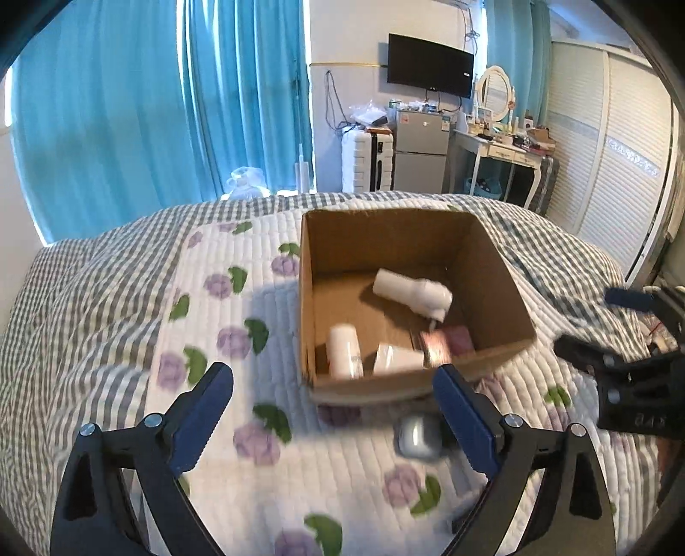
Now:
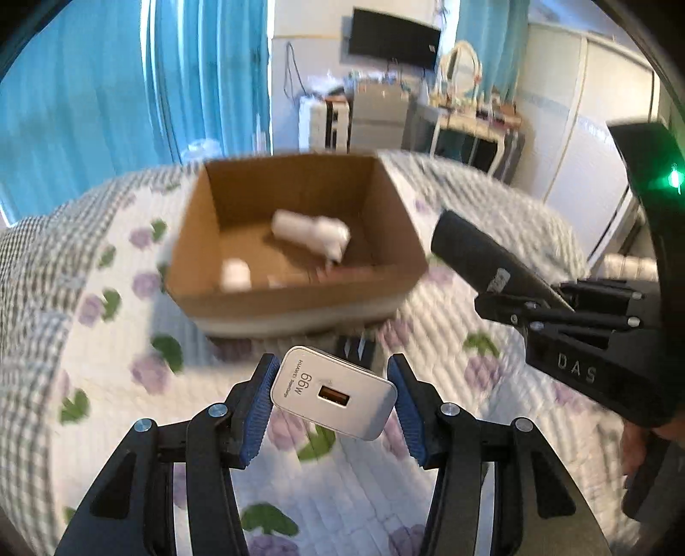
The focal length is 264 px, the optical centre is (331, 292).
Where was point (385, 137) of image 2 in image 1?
[428, 167]
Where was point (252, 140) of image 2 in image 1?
[295, 170]
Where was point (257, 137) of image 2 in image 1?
[300, 167]
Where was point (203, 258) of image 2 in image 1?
[311, 322]
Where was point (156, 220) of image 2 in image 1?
[232, 265]
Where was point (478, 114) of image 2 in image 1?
[515, 141]
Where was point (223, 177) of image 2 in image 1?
[322, 229]
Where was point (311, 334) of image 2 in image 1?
[419, 398]
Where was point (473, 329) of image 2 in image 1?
[552, 381]
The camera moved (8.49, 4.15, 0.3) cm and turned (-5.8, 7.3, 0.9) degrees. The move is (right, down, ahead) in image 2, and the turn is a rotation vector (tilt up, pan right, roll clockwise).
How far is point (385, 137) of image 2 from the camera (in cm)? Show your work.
In image 1: (428, 167)
Lens distortion: too large to triangulate
Estimated depth ≈ 160.6 cm
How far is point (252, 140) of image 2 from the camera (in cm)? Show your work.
In image 1: (295, 170)
Lens distortion: too large to triangulate
Estimated depth ≈ 181.9 cm
